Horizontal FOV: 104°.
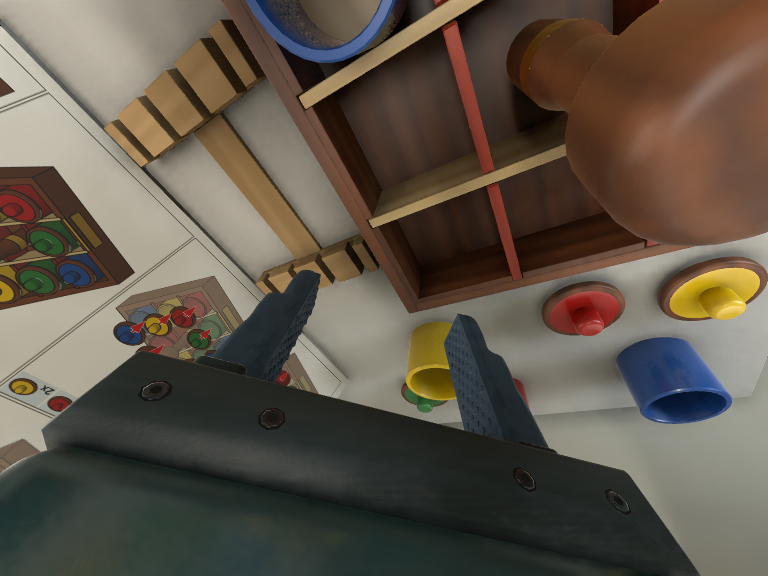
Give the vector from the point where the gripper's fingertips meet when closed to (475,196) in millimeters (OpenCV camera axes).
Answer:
(53, -65, 22)

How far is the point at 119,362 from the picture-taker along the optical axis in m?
0.20

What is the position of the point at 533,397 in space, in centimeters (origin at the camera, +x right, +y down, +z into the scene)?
(15.9, 11.6, 31.9)

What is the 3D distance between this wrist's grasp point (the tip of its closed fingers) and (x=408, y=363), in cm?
11.2

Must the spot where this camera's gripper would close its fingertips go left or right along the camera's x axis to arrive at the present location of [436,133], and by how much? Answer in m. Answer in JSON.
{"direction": "right", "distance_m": 0.027}

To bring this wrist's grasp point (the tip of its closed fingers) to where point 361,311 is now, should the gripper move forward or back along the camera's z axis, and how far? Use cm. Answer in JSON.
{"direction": "forward", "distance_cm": 11.3}

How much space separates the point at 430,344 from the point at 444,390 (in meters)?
0.05

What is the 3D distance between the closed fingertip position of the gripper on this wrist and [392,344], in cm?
14.6

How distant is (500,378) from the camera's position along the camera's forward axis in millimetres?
110

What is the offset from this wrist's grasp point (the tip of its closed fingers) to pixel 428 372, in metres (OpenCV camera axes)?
(0.040, 0.066, 0.123)

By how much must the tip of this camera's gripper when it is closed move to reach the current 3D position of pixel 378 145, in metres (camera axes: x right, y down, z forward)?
(-0.004, -0.089, 0.011)

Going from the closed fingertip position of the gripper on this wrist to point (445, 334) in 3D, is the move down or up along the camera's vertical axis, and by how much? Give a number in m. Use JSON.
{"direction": "down", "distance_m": 0.027}

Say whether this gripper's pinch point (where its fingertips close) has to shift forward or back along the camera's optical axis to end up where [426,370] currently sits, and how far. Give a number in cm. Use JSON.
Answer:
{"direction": "forward", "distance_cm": 12.4}

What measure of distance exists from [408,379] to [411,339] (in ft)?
0.12

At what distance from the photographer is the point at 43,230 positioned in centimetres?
16.9

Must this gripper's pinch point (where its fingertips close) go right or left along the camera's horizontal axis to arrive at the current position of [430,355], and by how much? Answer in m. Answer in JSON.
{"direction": "right", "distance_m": 0.036}

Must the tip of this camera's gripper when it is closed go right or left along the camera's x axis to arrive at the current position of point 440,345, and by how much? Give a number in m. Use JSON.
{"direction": "right", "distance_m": 0.044}

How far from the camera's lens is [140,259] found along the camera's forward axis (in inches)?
7.86

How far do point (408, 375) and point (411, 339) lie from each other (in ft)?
0.12

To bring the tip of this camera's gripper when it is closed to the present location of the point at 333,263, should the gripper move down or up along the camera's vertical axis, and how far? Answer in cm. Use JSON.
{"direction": "up", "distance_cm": 2.9}
